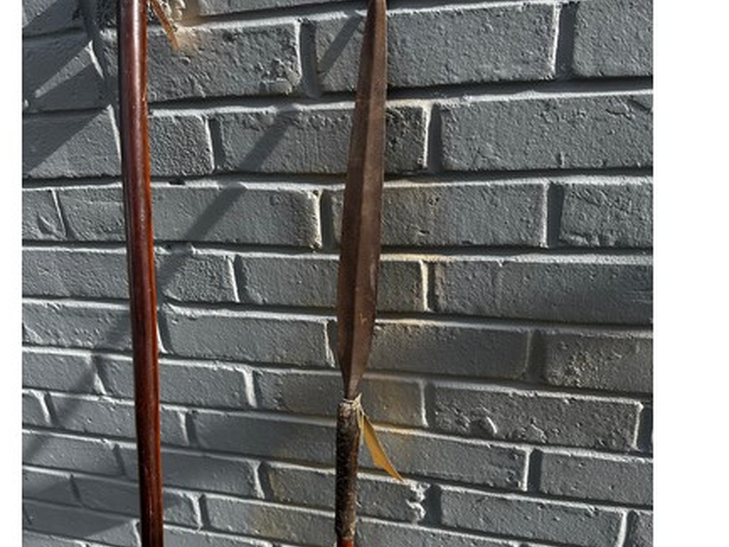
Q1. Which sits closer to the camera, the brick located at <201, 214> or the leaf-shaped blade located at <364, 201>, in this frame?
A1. The leaf-shaped blade

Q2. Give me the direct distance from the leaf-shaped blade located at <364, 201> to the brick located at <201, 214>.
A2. 180 mm

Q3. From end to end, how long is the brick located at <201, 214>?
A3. 227 mm

